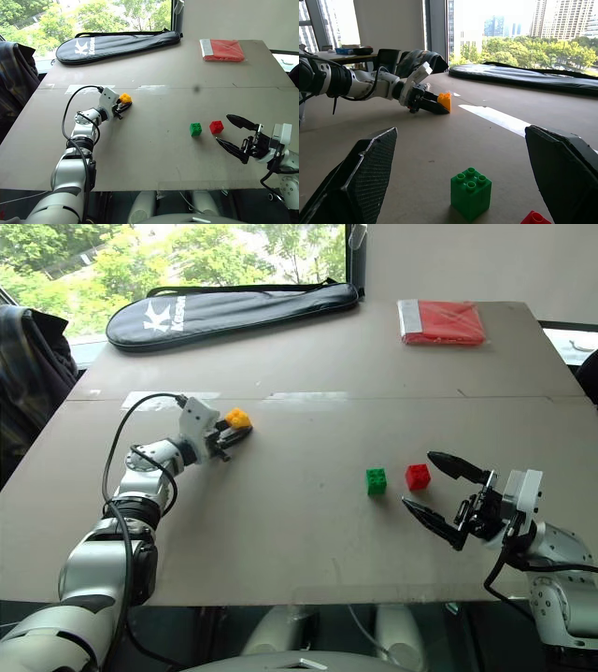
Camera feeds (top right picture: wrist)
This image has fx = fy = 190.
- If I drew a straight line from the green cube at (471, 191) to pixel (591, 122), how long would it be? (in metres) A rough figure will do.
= 0.34
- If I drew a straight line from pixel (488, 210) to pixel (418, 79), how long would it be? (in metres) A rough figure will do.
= 0.30
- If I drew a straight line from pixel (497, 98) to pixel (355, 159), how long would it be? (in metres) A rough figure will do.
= 0.51
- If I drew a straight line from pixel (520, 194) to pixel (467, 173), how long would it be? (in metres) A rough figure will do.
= 0.08
